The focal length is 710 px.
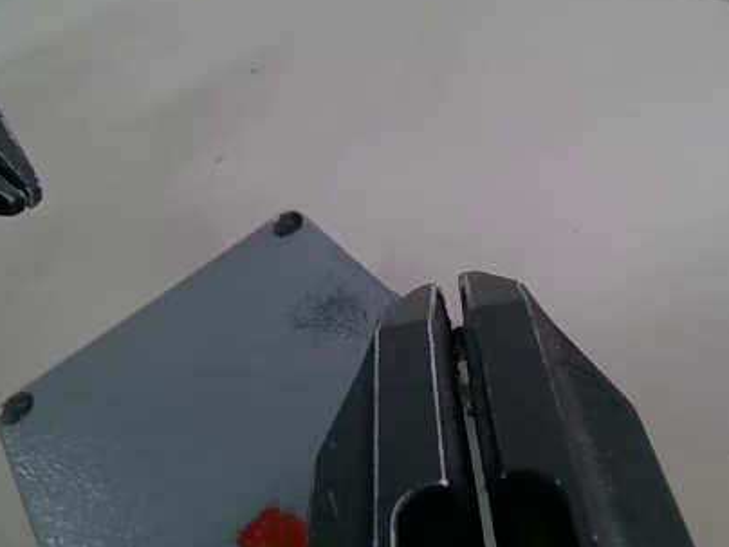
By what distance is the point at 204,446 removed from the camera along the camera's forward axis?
0.116 metres

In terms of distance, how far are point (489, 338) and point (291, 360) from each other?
5.5 cm

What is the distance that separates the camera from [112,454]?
0.390ft

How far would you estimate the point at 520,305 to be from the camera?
3.28 inches

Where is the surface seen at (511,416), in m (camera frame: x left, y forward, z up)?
(-0.014, 0.066, -0.013)

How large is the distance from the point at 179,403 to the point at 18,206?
0.055 m

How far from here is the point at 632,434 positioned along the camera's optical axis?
0.066 metres

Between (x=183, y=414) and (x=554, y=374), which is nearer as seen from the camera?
(x=554, y=374)

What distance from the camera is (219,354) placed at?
128 mm

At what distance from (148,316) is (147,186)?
13.5 centimetres

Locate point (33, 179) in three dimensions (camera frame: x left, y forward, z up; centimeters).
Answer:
(6.7, 14.6, 1.9)

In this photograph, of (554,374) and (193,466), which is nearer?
(554,374)

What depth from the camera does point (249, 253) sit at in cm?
15.0

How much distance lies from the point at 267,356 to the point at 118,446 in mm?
29

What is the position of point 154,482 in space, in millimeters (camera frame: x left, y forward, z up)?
(33, 113, -33)

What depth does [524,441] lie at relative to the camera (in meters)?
0.063

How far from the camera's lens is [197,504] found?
110 millimetres

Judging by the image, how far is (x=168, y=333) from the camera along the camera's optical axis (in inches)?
5.35

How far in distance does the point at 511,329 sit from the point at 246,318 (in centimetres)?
6.8
